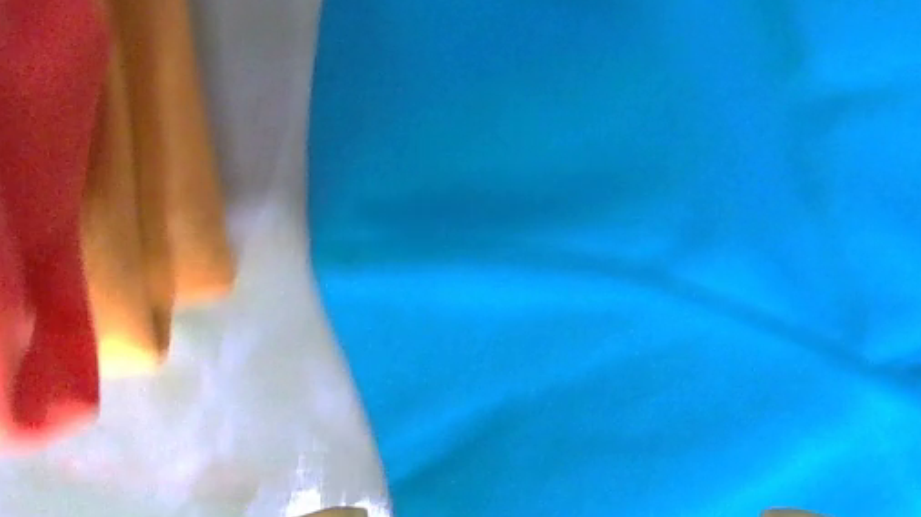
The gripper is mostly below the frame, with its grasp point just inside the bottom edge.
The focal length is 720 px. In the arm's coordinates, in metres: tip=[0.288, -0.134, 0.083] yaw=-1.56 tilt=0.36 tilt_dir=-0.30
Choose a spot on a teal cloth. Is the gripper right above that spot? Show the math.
Teal cloth: at (725, 150)
Going straight down, the gripper lands at: (528, 357)
Error right in the picture ≈ 0.043 m
Error up in the picture ≈ 0.047 m
Picture right, in the arm's axes = (cos(yaw), sin(yaw)) = (cos(-1.56), sin(-1.56)) = (0.011, -1.000)
Picture up, in the arm's axes = (-sin(yaw), cos(yaw)) = (1.000, 0.011)
Move = error right · picture right + error up · picture up = 0.043 · (0.011, -1.000) + 0.047 · (1.000, 0.011) = (0.047, -0.042) m
Goal = tip + move = (0.288, -0.134) + (0.047, -0.042) = (0.335, -0.176) m
Distance to move = √(0.047² + (-0.042)²) = 0.063 m
Lined up (within 0.02 m)? 0.063 ≥ 0.02, so no
